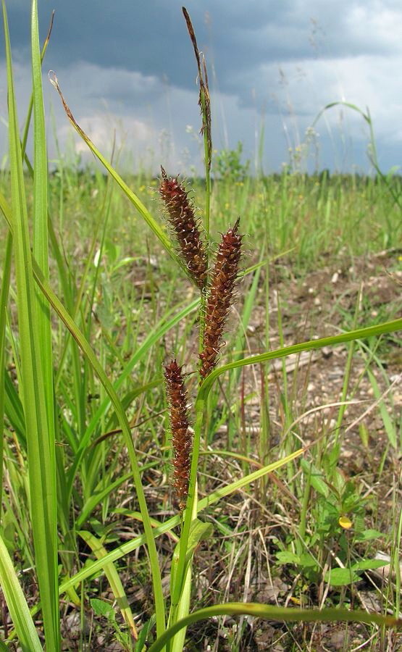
Q1. Work out how long the green grass blade near [123, 185] is.
[A] 3.5 centimetres [B] 1.2 centimetres [C] 6.0 centimetres [D] 2.0 centimetres
A1. C

Q2. What's the z-distance of the green grass blade near [123, 185] from the camera?
[A] 19.7 centimetres [B] 13.3 centimetres
A2. A

